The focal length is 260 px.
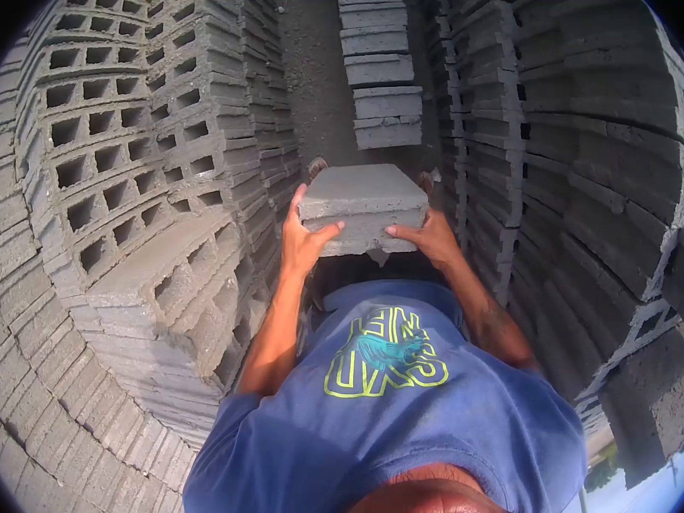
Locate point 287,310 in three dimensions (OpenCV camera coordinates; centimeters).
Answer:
(-8.5, 8.3, 39.2)

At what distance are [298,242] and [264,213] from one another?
46.3cm

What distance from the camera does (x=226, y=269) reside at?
562 mm

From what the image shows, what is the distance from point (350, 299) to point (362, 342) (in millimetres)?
264

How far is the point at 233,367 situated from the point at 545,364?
664 millimetres

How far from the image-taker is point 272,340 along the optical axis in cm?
37.8

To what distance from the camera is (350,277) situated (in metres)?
0.617

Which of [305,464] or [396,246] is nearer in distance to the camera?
[305,464]

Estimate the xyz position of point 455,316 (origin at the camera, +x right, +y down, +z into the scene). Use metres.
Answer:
(0.236, 0.122, 0.502)

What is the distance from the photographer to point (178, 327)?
39.3 cm

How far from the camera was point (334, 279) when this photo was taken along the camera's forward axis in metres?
0.619

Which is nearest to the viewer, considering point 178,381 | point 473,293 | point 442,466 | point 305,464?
point 442,466

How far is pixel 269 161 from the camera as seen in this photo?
0.861m

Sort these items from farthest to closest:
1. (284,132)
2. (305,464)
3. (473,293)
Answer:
(284,132)
(473,293)
(305,464)

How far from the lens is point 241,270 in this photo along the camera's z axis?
2.070 feet

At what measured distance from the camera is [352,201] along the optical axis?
1.281 ft

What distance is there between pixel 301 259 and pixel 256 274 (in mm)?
359

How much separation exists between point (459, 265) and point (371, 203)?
0.168 meters

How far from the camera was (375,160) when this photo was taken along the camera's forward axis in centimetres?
114.1

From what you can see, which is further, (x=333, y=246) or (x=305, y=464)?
(x=333, y=246)

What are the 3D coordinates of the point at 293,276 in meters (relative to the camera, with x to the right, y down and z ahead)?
(-0.073, 0.030, 0.391)

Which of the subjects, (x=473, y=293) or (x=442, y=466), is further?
(x=473, y=293)

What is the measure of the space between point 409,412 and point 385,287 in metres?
0.400
